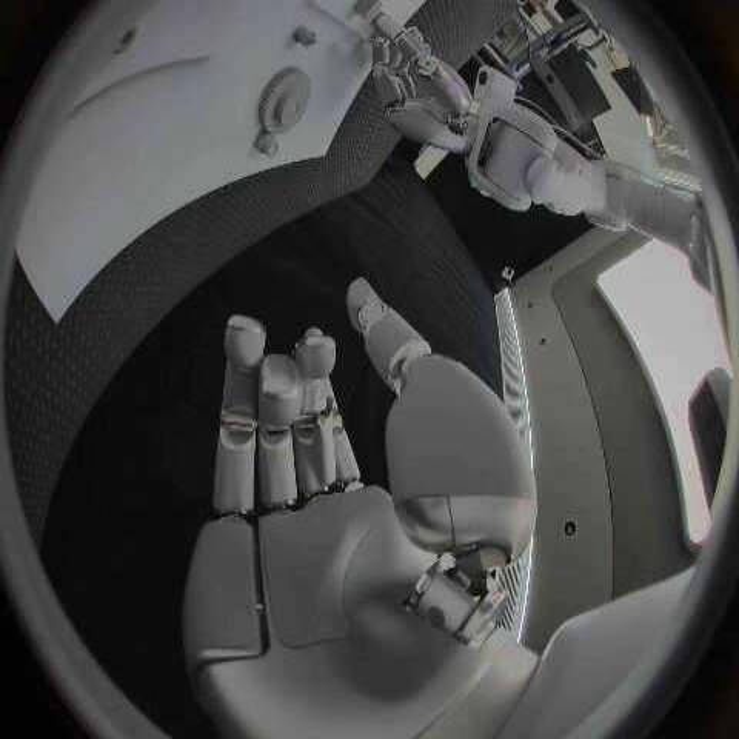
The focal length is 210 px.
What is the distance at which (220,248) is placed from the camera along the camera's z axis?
0.228 metres

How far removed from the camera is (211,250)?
0.212 metres

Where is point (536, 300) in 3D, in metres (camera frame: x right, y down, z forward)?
(2.219, -0.692, 2.060)

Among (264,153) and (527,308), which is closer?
(264,153)

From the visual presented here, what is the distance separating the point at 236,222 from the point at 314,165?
16.8 centimetres

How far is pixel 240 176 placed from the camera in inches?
6.60

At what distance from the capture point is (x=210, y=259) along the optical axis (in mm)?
220

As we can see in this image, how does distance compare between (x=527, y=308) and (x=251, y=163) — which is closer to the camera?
(x=251, y=163)

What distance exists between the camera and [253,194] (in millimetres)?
217

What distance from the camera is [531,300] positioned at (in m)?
2.140

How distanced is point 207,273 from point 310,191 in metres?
0.245

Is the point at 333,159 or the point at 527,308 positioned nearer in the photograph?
the point at 333,159

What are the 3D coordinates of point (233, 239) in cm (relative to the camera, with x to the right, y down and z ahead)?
(-18.7, -14.9, 24.2)

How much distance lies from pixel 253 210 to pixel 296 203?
12.8 centimetres

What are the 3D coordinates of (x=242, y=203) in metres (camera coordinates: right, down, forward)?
(-0.158, -0.172, 0.211)

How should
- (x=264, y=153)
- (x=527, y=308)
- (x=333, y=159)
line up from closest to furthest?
(x=264, y=153), (x=333, y=159), (x=527, y=308)

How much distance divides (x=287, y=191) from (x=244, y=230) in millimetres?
93

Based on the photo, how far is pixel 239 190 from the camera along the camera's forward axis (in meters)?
0.188

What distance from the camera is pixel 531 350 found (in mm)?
1881

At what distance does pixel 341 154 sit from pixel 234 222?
0.250m

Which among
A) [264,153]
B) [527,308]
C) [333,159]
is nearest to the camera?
[264,153]

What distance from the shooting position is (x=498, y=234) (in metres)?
2.342

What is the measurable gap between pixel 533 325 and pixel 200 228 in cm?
288.2
